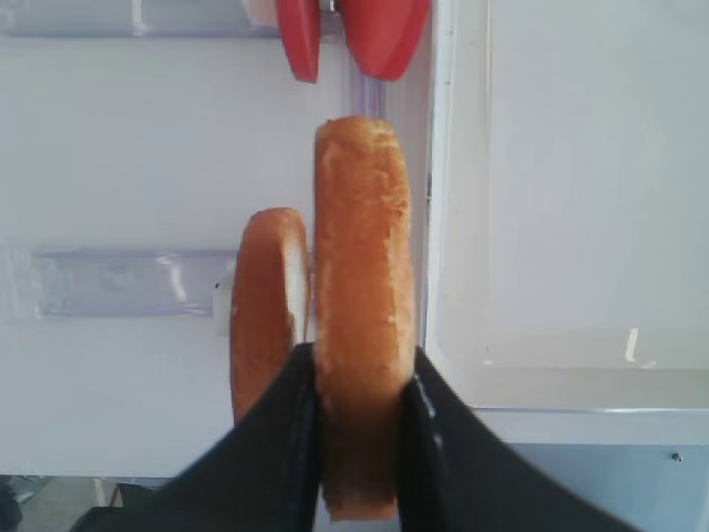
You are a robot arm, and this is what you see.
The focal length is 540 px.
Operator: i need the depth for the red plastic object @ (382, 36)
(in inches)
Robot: Relative to the camera, the red plastic object @ (382, 36) sits at a depth of 6.9 in.
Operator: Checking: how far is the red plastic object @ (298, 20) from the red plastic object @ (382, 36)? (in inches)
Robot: The 3D distance between the red plastic object @ (298, 20) and the red plastic object @ (382, 36) comes to 1.1 in.
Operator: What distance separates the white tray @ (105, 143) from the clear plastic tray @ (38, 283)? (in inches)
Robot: Straight-line distance, the white tray @ (105, 143) to the clear plastic tray @ (38, 283): 3.1 in.
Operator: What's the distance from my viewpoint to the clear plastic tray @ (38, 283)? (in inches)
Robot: The clear plastic tray @ (38, 283) has a depth from the camera of 10.5 in.
